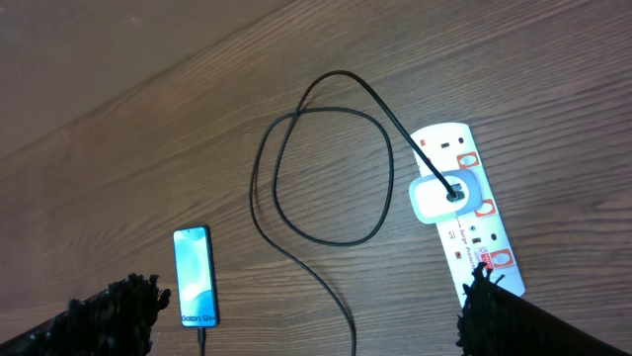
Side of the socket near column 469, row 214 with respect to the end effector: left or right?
right
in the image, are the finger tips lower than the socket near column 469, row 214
yes
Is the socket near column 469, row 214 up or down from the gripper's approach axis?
down
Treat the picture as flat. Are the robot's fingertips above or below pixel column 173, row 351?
above
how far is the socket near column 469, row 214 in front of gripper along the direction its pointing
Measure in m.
0.230
